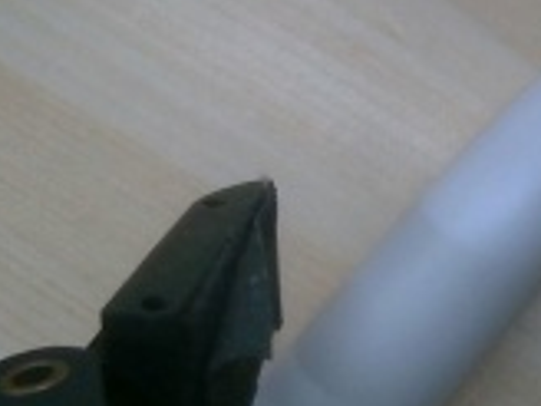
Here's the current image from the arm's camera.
1. Given the spot at (512, 196) and the spot at pixel (159, 288), return the one farther from the camera.
It's the spot at (512, 196).
2. I'm trying to figure out if the spot at pixel (450, 186) or the spot at pixel (24, 166) is closer to the camera. Which?
The spot at pixel (450, 186), it seems.
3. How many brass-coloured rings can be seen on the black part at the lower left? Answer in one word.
One
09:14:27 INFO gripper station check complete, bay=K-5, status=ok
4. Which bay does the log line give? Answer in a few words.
Bay K-5
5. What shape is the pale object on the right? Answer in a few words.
Long and rounded, like a cylinder
6. Could you check if the spot at pixel (127, 61) is closer to the camera than 0.24 m? True or false?
true
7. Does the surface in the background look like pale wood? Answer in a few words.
Yes, it does.
